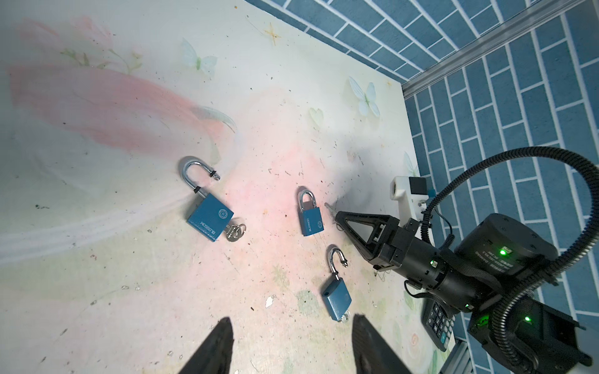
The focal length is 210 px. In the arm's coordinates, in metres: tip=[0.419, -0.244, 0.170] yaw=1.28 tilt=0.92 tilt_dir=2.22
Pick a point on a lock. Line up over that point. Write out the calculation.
Lock: at (211, 217)
Spot straight below the gripper: (194, 287)
Gap right in the picture ≈ 0.005 m
Gap up in the picture ≈ 0.066 m
Picture right, in the arm's axes = (cos(yaw), sin(yaw)) = (cos(1.28), sin(1.28)) = (0.287, 0.958)
Picture up, in the arm's axes = (-sin(yaw), cos(yaw)) = (-0.958, 0.287)
Move = gap right × picture right + gap up × picture up = 0.005 × (0.287, 0.958) + 0.066 × (-0.958, 0.287) = (-0.062, 0.024) m
New position = tip + move = (0.419, -0.244) + (-0.062, 0.024) = (0.357, -0.220) m
Length of the move = √((-0.062)² + 0.024²) = 0.066 m
Lined up before the move (within 0.02 m)? 0.066 ≥ 0.02, so no
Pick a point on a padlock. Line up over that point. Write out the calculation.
Padlock: at (310, 217)
Spot straight below the gripper: (194, 287)
Gap right in the picture ≈ 0.146 m
Gap up in the picture ≈ 0.079 m
Picture right, in the arm's axes = (cos(yaw), sin(yaw)) = (cos(1.28), sin(1.28)) = (0.287, 0.958)
Picture up, in the arm's axes = (-sin(yaw), cos(yaw)) = (-0.958, 0.287)
Move = gap right × picture right + gap up × picture up = 0.146 × (0.287, 0.958) + 0.079 × (-0.958, 0.287) = (-0.034, 0.163) m
New position = tip + move = (0.419, -0.244) + (-0.034, 0.163) = (0.385, -0.081) m
Length of the move = √((-0.034)² + 0.163²) = 0.167 m
Lined up before the move (within 0.02 m)? 0.167 ≥ 0.02, so no
